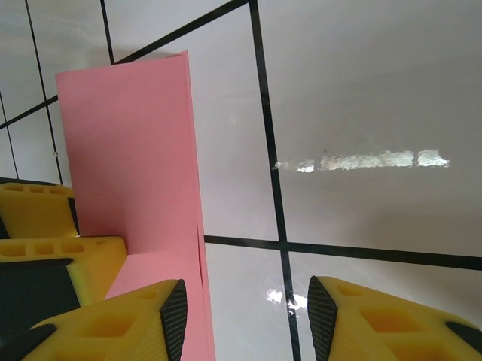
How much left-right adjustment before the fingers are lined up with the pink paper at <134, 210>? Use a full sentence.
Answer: The left/right displacement of the pink paper at <134, 210> relative to the tool tip is 6.4 cm left.
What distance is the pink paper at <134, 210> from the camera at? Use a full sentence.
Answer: The estimated depth of the pink paper at <134, 210> from the camera is 17.1 cm.
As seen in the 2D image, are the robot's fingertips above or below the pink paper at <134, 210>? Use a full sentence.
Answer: The robot's fingertips appear below the pink paper at <134, 210> in the 2D image.
